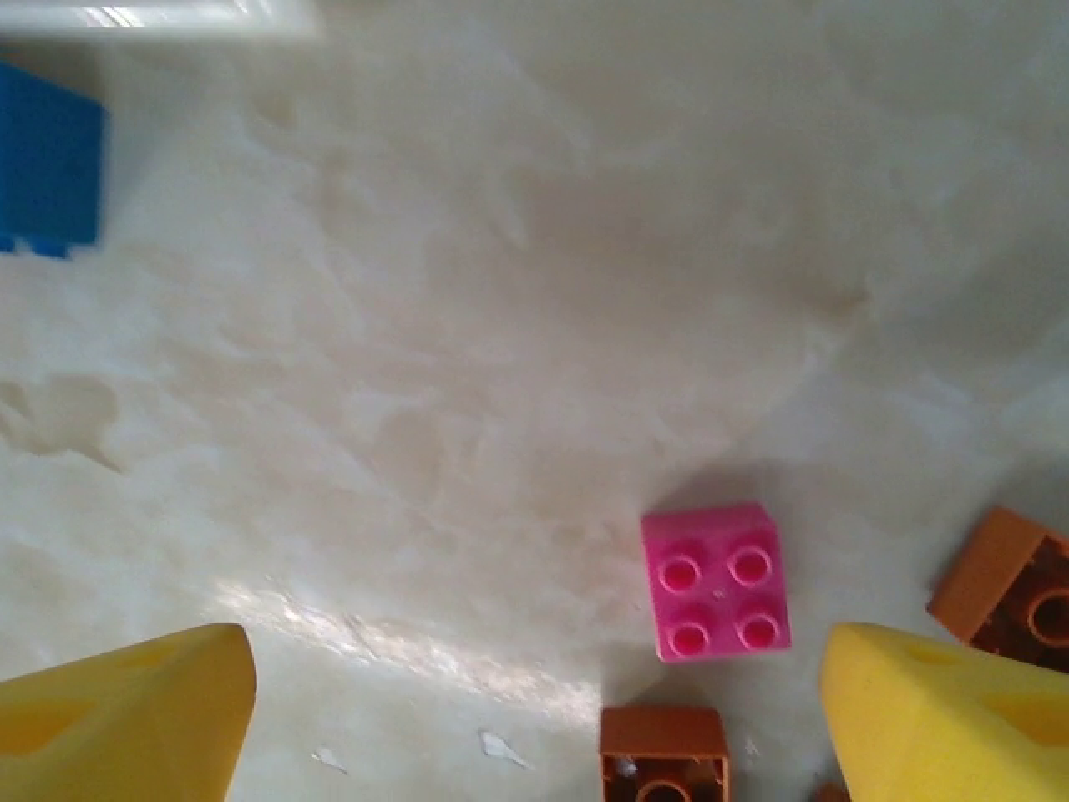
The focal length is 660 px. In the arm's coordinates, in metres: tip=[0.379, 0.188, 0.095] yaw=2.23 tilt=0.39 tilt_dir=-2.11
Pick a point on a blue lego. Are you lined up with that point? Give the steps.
Blue lego: at (50, 126)
Spot straight below the gripper: (582, 510)
Offset right in the image ≈ -0.130 m
Offset up in the image ≈ 0.100 m
Image right, in the arm's axes = (cos(yaw), sin(yaw)) = (cos(2.23), sin(2.23)) = (-0.612, 0.790)
Image up, in the arm's axes = (-sin(yaw), cos(yaw)) = (-0.790, -0.612)
Move = offset right × image right + offset up × image up = -0.130 × (-0.612, 0.790) + 0.100 × (-0.790, -0.612) = (0.001, -0.164) m
Target = tip + move = (0.379, 0.188) + (0.001, -0.164) = (0.380, 0.024) m
Length of the move = √(0.001² + (-0.164)²) = 0.164 m
Lined up (within 0.02 m)? 0.164 ≥ 0.02, so no
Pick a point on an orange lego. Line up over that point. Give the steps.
Orange lego: at (662, 752)
Spot straight below the gripper: (582, 510)
Offset right in the image ≈ 0.020 m
Offset up in the image ≈ -0.054 m
Image right, in the arm's axes = (cos(yaw), sin(yaw)) = (cos(2.23), sin(2.23)) = (-0.612, 0.790)
Image up, in the arm's axes = (-sin(yaw), cos(yaw)) = (-0.790, -0.612)
Move = offset right × image right + offset up × image up = 0.020 × (-0.612, 0.790) + (-0.054) × (-0.790, -0.612) = (0.030, 0.049) m
Target = tip + move = (0.379, 0.188) + (0.030, 0.049) = (0.409, 0.237) m
Length of the move = √(0.030² + 0.049²) = 0.057 m
Lined up before the move (within 0.02 m)? 0.057 ≥ 0.02, so no
